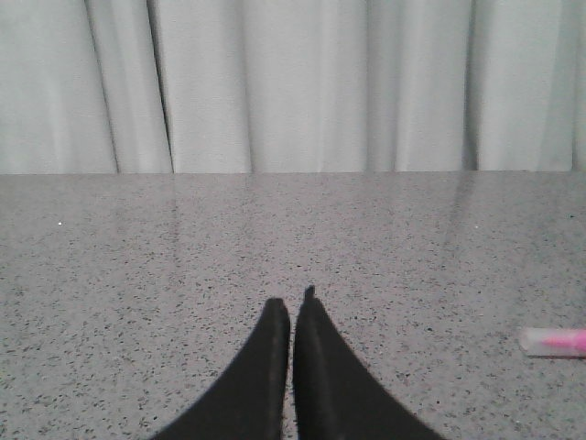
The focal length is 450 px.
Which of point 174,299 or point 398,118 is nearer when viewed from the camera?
point 174,299

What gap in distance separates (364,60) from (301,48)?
81 mm

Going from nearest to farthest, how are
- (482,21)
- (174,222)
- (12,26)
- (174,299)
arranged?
(174,299), (174,222), (12,26), (482,21)

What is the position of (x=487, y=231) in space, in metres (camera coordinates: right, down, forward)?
(0.182, 0.028, 0.426)

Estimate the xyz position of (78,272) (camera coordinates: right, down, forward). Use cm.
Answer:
(-16.7, 5.5, 35.4)

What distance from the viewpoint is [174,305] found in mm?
308

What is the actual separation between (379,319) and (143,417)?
14.9 cm

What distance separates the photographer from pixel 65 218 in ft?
1.509

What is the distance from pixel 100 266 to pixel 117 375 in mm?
139

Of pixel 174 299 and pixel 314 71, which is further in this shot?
pixel 314 71

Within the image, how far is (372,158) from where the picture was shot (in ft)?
2.083

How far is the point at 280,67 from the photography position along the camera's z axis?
0.588m

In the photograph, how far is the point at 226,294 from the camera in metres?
0.320

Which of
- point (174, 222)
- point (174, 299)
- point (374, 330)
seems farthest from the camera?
point (174, 222)

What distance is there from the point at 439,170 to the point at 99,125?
1.488 feet

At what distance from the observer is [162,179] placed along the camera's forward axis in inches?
22.97

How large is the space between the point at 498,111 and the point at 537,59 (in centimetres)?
7.5

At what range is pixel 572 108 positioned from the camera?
1.995 feet

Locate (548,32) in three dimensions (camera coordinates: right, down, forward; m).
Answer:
(0.312, -0.207, 0.558)

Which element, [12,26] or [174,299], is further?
[12,26]

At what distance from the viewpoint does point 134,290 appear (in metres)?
0.328

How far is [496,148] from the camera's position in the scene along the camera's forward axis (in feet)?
2.026

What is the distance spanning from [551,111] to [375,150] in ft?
0.752
